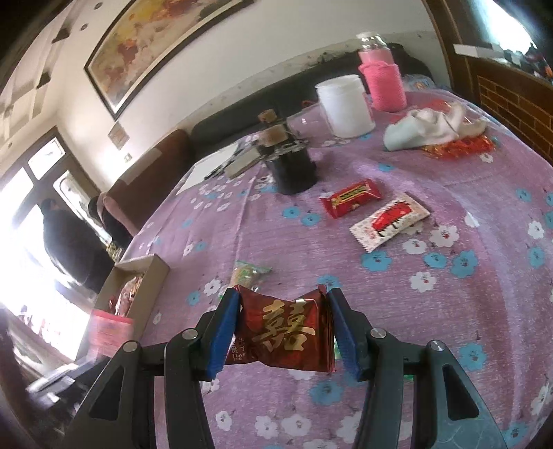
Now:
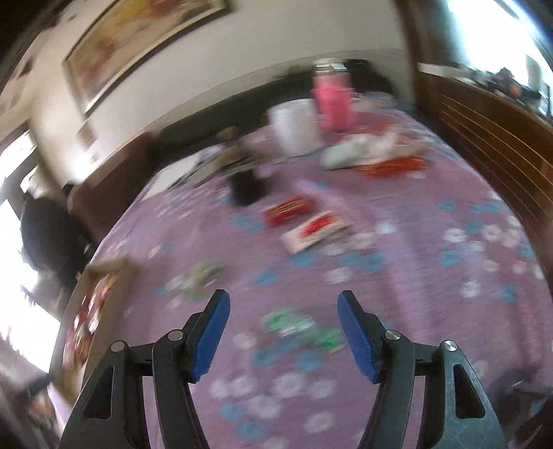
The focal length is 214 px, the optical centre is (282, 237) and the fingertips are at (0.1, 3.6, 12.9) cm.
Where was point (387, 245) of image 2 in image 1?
[475, 242]
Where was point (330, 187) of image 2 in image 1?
[397, 169]
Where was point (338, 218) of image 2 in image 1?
[414, 207]
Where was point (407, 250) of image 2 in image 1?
[496, 248]
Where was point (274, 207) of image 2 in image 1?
[334, 194]
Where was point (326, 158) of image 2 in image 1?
[388, 136]
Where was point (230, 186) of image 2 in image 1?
[275, 173]
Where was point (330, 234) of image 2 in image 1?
[408, 227]
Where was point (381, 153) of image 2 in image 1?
[450, 131]
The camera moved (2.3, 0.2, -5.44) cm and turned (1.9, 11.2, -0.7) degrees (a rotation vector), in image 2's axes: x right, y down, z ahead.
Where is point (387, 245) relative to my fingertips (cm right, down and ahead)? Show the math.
Same point in image 1: (475, 242)
Lens distortion: too large to triangulate
Depth ≈ 20.2 cm
Right of the camera ≈ 10.9 cm
Down from the camera ≈ 0.8 cm
Offset = (right, down, depth) − fingertips = (10.9, 0.8, 20.2) − (0.1, 3.6, 12.9) = (10.8, -2.8, 7.3) cm
If I closed now, would that point be between the fingertips? no
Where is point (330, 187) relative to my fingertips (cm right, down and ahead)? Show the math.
Same point in image 1: (397, 169)
Lens distortion: too large to triangulate
Depth ≈ 28.3 cm
Right of the camera ≈ 6.6 cm
Down from the camera ≈ -7.0 cm
Offset = (right, down, depth) − fingertips = (6.6, -7.0, 28.3) − (0.1, 3.6, 12.9) = (6.5, -10.6, 15.4) cm
If I closed now, would that point be between the fingertips? no
